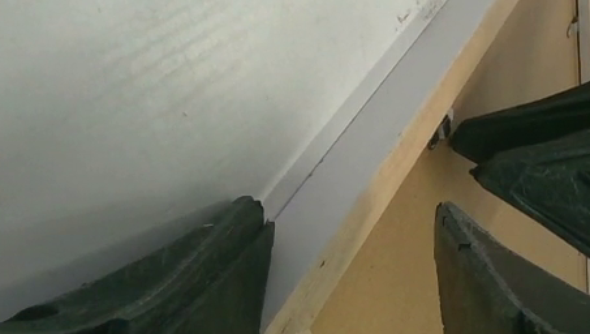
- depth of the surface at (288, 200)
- ~6.5in
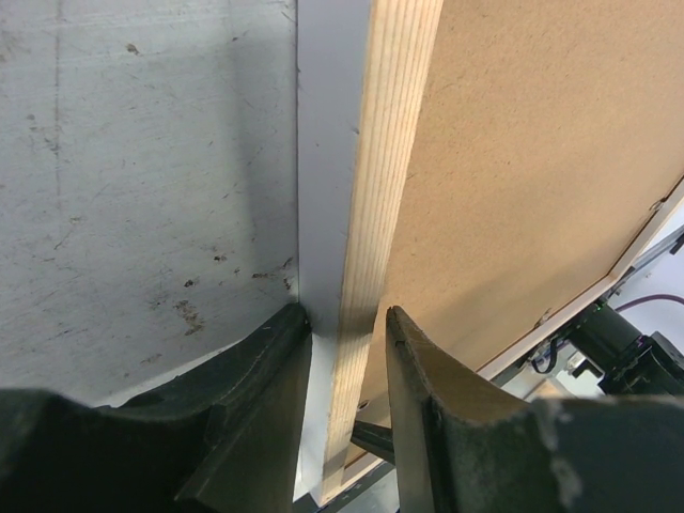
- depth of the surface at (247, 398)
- ~3.1in
